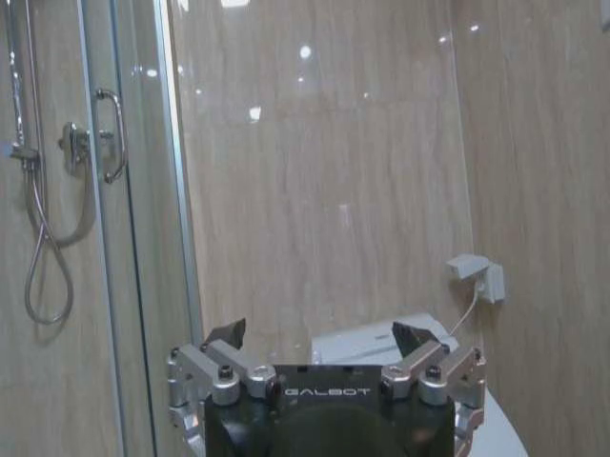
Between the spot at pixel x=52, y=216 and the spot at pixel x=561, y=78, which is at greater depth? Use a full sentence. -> Between the spot at pixel x=52, y=216 and the spot at pixel x=561, y=78, the one lying at greater depth is the spot at pixel x=52, y=216.
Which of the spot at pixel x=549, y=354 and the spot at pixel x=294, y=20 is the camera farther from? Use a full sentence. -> When the spot at pixel x=549, y=354 and the spot at pixel x=294, y=20 are compared by camera distance, the farther is the spot at pixel x=294, y=20.
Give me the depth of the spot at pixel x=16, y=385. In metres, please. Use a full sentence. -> The range from the camera to the spot at pixel x=16, y=385 is 1.063 metres.
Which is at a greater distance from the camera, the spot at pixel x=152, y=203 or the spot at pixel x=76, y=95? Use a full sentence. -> Out of the spot at pixel x=152, y=203 and the spot at pixel x=76, y=95, the one further from the camera is the spot at pixel x=76, y=95.
